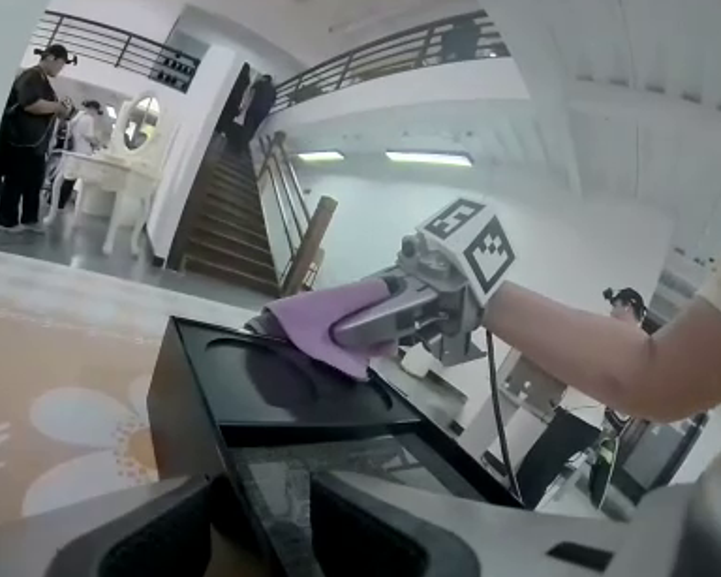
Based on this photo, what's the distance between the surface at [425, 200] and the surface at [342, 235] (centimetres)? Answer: The distance is about 128.3cm.
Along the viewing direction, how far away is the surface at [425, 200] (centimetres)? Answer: I'd estimate 383.8cm.
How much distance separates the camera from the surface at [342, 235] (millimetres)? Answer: Maybe 4387mm.
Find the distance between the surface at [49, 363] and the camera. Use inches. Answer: About 5.0in from the camera.
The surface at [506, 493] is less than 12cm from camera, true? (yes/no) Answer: No
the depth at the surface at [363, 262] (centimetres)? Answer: The camera is 410.5cm from the surface at [363, 262].
